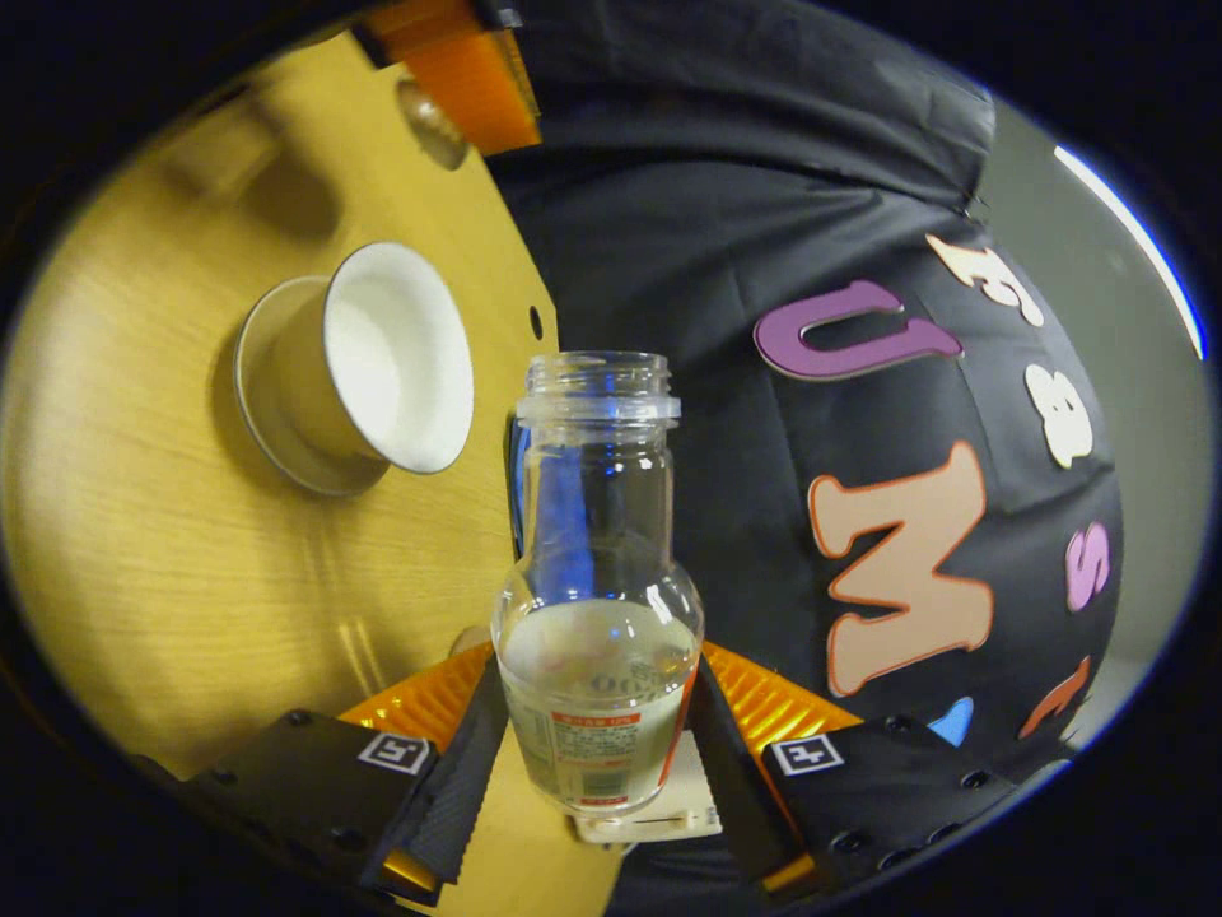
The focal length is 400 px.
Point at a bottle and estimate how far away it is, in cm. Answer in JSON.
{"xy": [597, 609], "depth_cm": 9.7}
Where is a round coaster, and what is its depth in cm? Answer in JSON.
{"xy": [331, 475], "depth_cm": 14.1}
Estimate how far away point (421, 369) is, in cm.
16.6
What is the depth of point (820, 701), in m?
0.09
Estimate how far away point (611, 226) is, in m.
0.71
